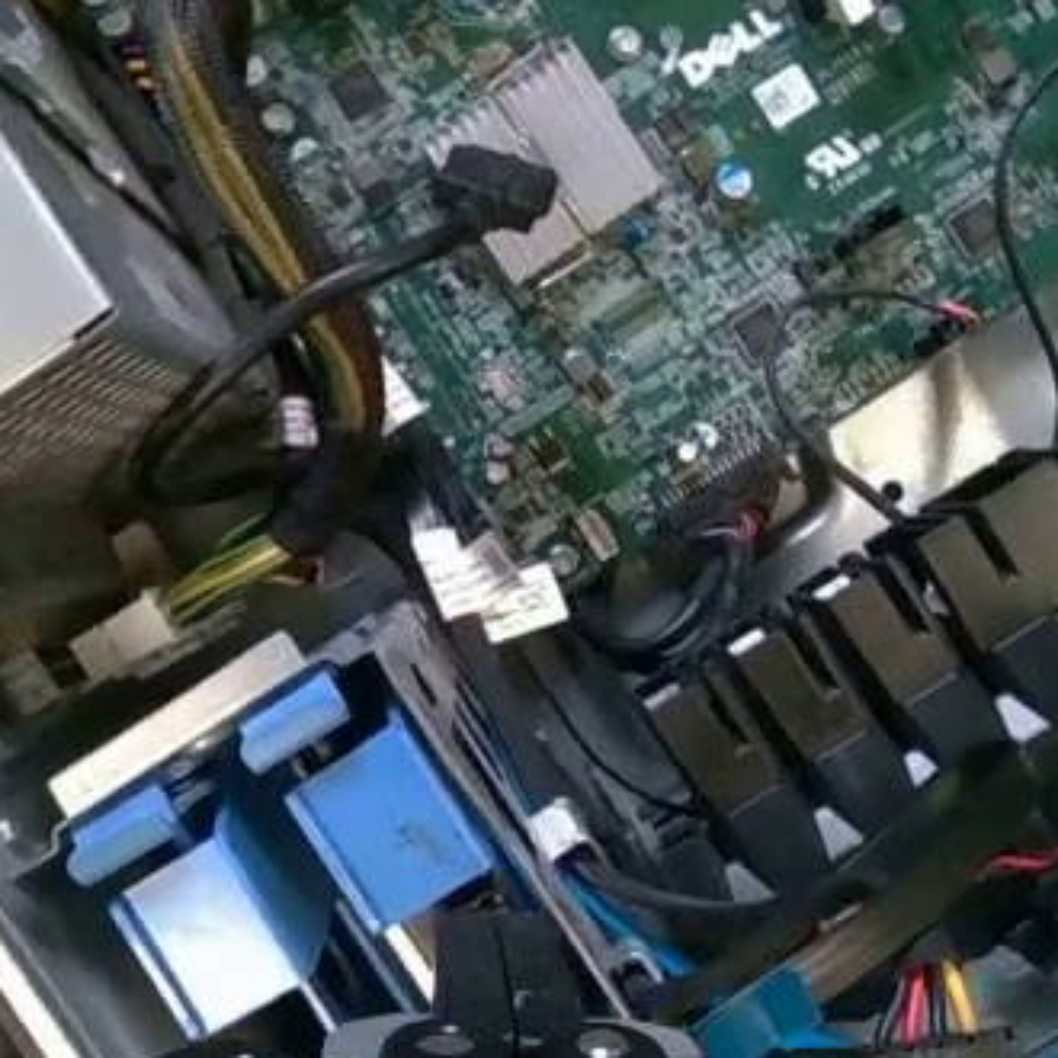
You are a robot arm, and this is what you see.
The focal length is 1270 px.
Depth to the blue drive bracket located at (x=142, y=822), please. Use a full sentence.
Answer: The distance from the camera to the blue drive bracket located at (x=142, y=822) is 18.7 cm.
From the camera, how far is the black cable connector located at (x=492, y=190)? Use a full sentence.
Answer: From the lens, the black cable connector located at (x=492, y=190) is about 26.1 cm away.
